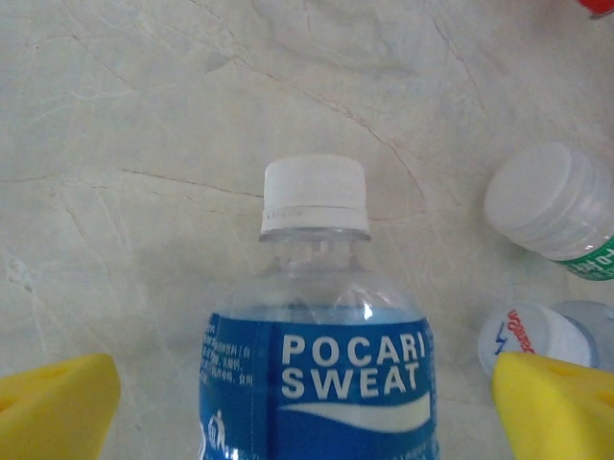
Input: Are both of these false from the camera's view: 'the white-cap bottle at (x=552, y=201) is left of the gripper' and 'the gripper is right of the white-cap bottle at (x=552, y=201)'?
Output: yes
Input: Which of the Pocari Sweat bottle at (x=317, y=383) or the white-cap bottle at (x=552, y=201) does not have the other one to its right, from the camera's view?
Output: the white-cap bottle
